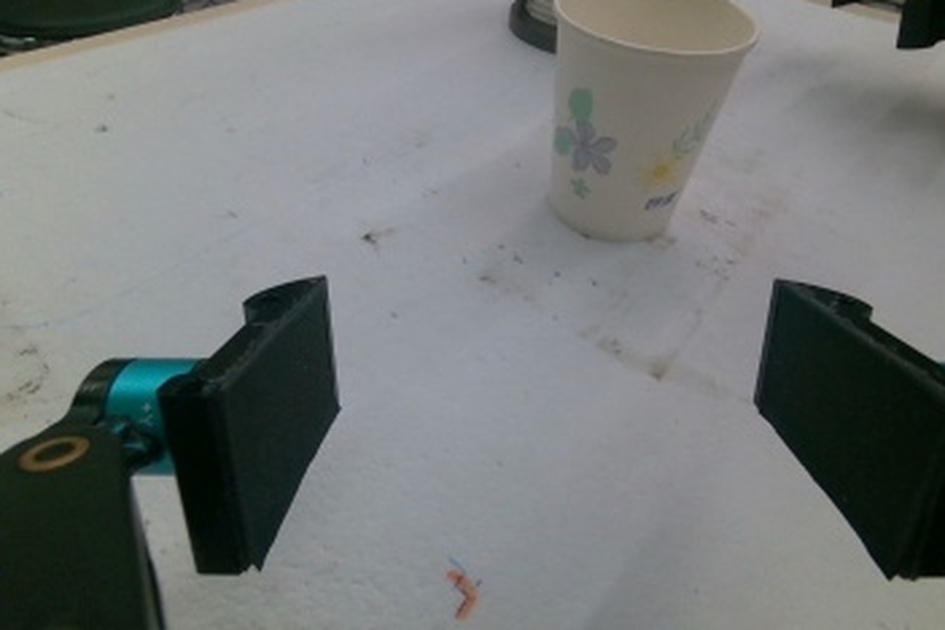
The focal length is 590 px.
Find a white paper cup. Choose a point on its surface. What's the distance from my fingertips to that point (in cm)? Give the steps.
Where the fingertips would meet: at (545, 345), depth ≈ 11.4 cm
White paper cup: at (639, 79), depth ≈ 18.5 cm
Ahead = object depth - fingertip depth = 18.5 - 11.4 = 7.1 cm
Right of the fingertips ≈ 3.6 cm
Down from the fingertips ≈ -8.0 cm
Total distance = sqrt(ahead^2 + right^2 + down^2) = sqrt(7.1^2 + 3.6^2 + (-8.0)^2) = 11.3 cm
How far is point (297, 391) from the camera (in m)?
0.090
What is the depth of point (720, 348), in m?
0.200
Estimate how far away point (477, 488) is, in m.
0.156
